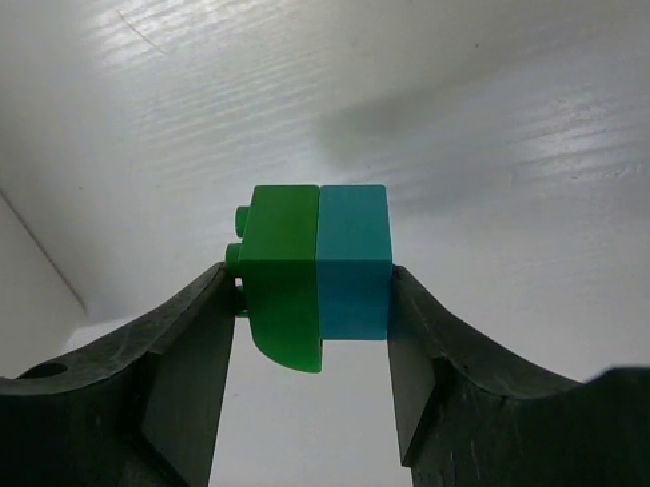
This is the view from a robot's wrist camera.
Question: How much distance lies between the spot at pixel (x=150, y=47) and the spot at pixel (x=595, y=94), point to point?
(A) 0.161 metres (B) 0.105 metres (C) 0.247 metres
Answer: A

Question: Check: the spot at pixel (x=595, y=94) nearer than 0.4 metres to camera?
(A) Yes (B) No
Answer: A

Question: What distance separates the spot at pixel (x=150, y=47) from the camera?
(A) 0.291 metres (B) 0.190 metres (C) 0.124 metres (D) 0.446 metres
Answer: B

